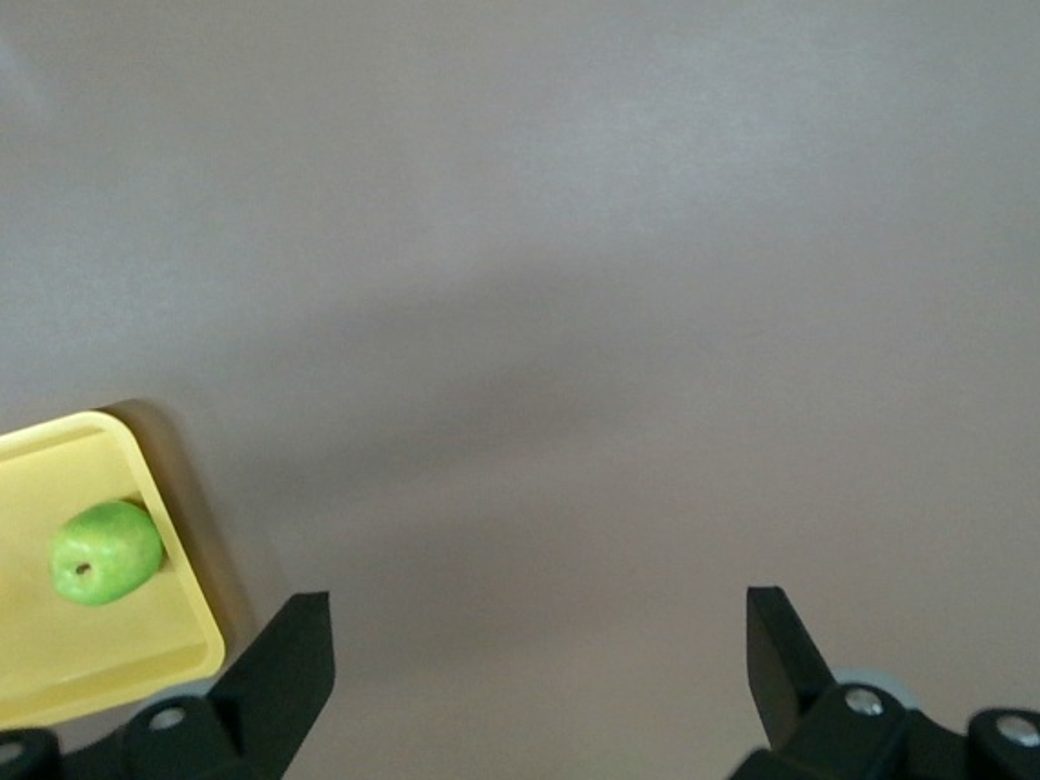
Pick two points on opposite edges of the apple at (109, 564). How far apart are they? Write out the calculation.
Real span ≈ 7.7 cm
Opposite edges: (80, 514), (127, 595)
Span in pixels = √((127 − 80)² + (595 − 514)²) = 94 px
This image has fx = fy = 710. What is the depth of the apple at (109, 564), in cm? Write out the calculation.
Distance = focal length × real span / span in pixels = 710 × 7.7 / 94 = 58.2 cm
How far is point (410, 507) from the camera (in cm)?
63.4
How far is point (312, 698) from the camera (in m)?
0.14
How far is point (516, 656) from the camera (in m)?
0.67
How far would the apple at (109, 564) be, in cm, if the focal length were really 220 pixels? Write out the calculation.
Distance = focal length × real span / span in pixels = 220 × 7.7 / 94 = 18.0 cm
